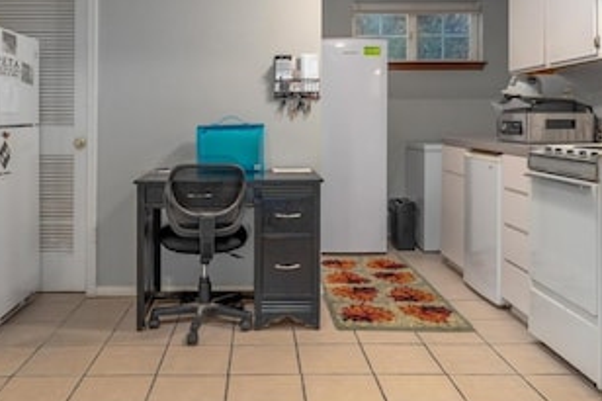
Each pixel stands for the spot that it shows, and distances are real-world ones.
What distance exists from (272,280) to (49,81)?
1.89m

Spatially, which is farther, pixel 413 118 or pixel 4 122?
pixel 413 118

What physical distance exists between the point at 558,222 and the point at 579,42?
1.12m

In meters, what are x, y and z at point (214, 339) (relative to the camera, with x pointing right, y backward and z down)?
(-0.44, -3.23, 0.70)

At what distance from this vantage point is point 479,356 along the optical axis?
3.03 metres

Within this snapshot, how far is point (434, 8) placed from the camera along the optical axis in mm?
6124

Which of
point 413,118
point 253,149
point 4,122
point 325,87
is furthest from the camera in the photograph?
point 413,118

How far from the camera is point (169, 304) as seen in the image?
3.79m

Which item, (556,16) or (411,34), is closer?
(556,16)

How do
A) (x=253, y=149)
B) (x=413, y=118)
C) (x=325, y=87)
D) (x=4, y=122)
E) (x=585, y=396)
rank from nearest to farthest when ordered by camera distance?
(x=585, y=396) < (x=4, y=122) < (x=253, y=149) < (x=325, y=87) < (x=413, y=118)

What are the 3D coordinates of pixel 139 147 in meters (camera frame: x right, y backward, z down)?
(-1.00, -3.91, -0.33)

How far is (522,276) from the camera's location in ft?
11.3

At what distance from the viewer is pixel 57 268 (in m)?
3.97

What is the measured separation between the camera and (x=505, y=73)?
241 inches

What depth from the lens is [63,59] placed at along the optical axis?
388 cm

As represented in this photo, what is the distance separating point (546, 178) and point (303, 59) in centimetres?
158

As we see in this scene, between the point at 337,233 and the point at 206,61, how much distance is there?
199cm

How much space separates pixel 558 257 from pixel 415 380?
2.73 feet

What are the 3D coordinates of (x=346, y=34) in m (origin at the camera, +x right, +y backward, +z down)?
(0.42, -6.06, -1.57)

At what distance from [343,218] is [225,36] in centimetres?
197

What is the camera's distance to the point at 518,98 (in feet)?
14.3

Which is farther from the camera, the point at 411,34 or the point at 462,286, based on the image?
the point at 411,34

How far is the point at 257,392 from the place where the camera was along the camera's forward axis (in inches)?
101
